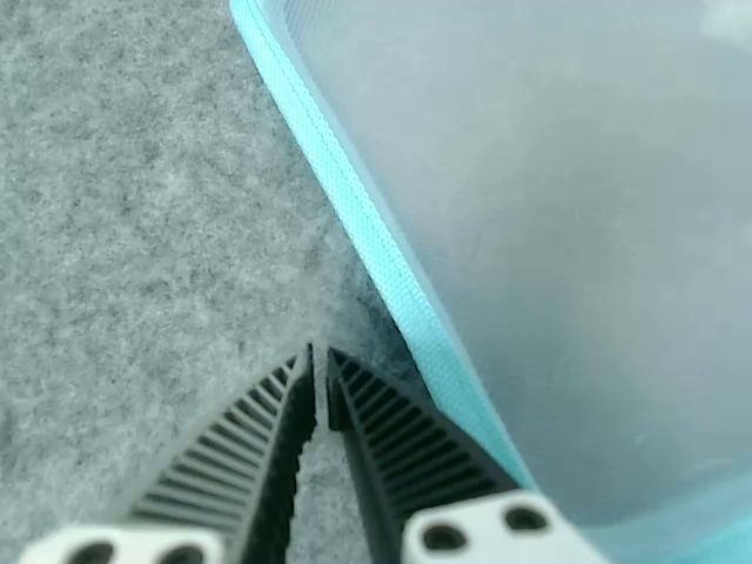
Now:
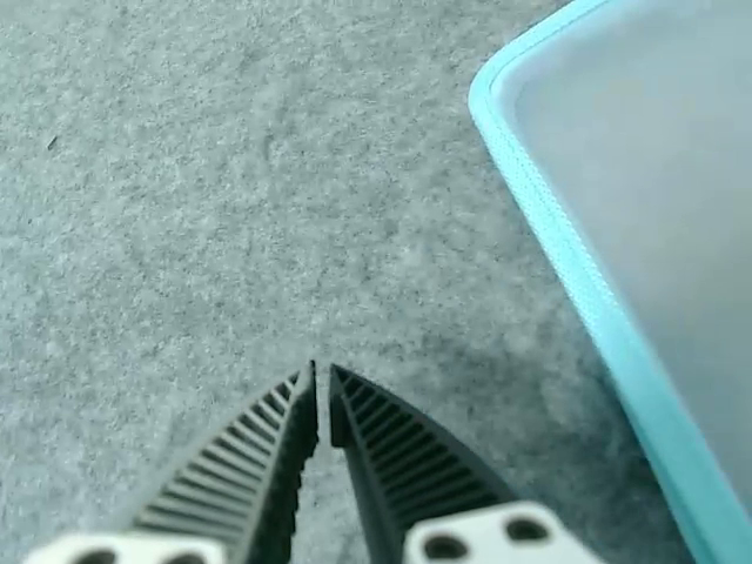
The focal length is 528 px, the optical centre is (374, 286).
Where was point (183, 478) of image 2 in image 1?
on the gripper
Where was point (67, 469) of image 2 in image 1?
out of view
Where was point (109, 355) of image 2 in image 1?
out of view
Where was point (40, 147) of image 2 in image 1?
out of view
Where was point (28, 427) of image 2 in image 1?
out of view
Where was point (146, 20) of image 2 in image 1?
out of view
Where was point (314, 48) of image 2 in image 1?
out of view
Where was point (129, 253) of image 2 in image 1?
out of view
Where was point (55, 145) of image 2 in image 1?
out of view
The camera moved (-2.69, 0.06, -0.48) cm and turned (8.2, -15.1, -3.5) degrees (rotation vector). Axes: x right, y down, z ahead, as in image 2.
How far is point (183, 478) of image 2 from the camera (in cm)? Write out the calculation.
In image 1: it moves with the camera, so can't triangulate
Estimated depth ≈ 8.9 cm
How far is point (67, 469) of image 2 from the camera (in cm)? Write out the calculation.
In image 1: out of view, so can't triangulate
Estimated depth ≈ 20.0 cm
